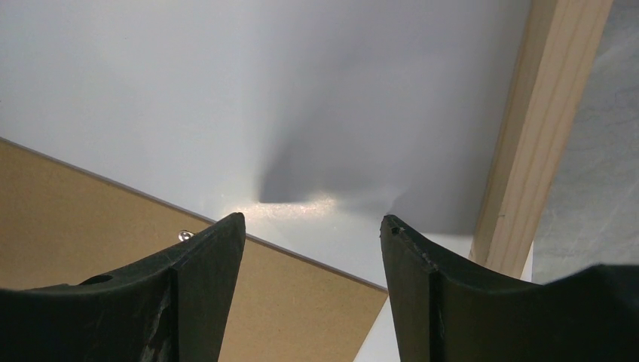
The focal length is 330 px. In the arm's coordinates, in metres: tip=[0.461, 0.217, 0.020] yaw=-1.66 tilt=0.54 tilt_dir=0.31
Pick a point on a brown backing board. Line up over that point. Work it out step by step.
Brown backing board: at (81, 226)
Where the gripper would land: (318, 211)
Error right in the image ≈ -0.144 m
Error up in the image ≈ -0.025 m
Image right, in the arm's axes = (cos(yaw), sin(yaw)) = (cos(-1.66), sin(-1.66)) = (-0.089, -0.996)
Image up, in the arm's axes = (-sin(yaw), cos(yaw)) = (0.996, -0.089)
Move = error right · image right + error up · image up = -0.144 · (-0.089, -0.996) + (-0.025) · (0.996, -0.089) = (-0.012, 0.146) m
Target = tip + move = (0.461, 0.217) + (-0.012, 0.146) = (0.449, 0.363) m
Length of the move = √((-0.012)² + 0.146²) = 0.146 m
Lined up before moving (within 0.02 m)? 0.146 ≥ 0.02, so no
